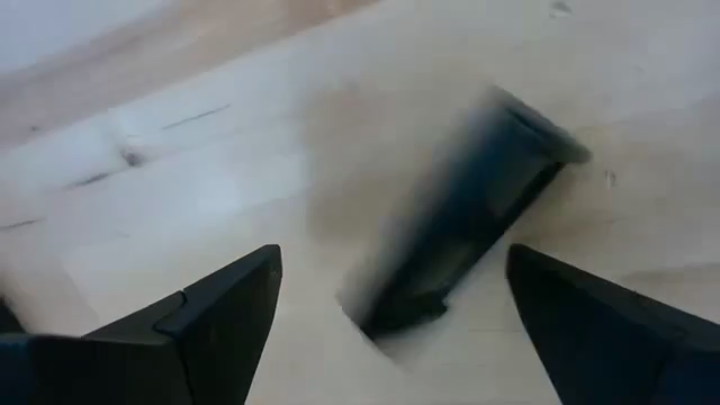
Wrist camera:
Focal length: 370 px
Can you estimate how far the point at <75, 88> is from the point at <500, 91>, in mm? 128 millimeters.
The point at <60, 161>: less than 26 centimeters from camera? Yes.
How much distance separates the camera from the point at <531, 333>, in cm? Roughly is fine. 10 centimeters.
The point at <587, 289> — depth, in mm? 76 millimeters.
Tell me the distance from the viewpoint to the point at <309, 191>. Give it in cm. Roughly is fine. 11 centimeters.
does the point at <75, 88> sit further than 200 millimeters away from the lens No.
